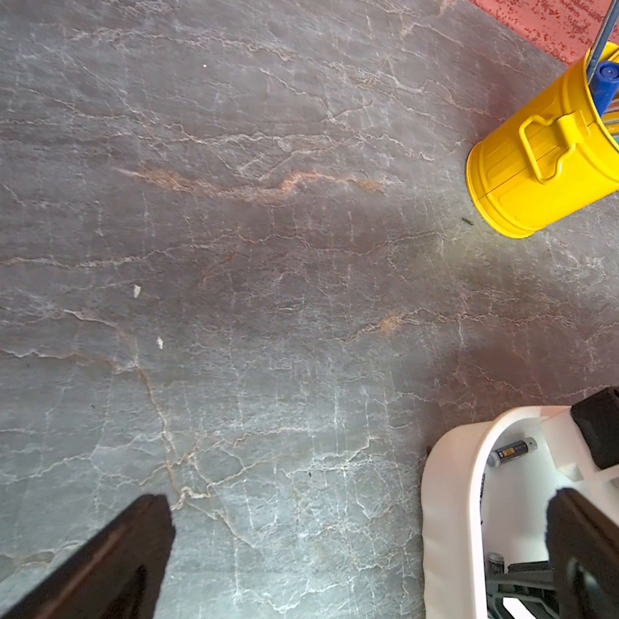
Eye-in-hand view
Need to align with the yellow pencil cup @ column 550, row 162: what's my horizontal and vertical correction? Right: 0.133m, then up: 0.038m.
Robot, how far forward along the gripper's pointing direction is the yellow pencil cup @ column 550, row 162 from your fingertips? About 0.215m.
